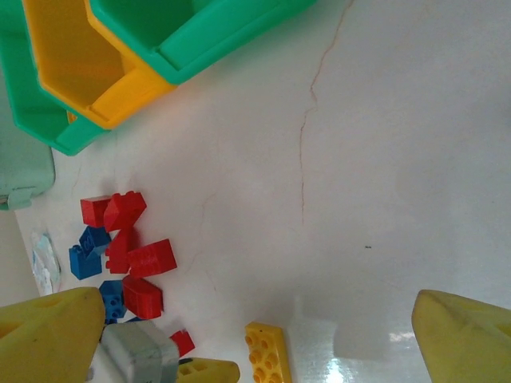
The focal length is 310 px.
The orange-yellow bin near (88,68), when compared with the yellow brick near (265,341) in the photo, sits on the left.
Considering only the image's vertical axis, the way the orange-yellow bin near (88,68) lies from the yellow brick near (265,341) is up.
